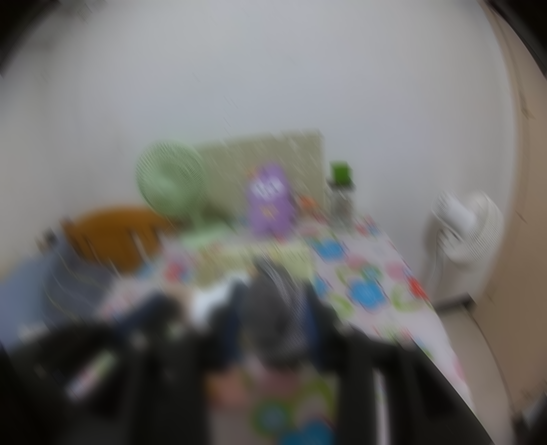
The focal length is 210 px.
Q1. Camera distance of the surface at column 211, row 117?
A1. ~61.3 cm

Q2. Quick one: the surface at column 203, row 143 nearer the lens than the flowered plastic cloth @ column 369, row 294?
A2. no

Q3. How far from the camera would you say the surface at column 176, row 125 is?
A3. ~62.6 cm

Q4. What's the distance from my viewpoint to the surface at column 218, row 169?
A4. ~69.9 cm

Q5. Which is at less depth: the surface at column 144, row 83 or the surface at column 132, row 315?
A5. the surface at column 132, row 315

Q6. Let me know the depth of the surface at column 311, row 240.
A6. ~57.9 cm

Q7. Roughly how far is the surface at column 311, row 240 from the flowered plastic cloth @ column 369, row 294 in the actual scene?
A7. ~24.7 cm

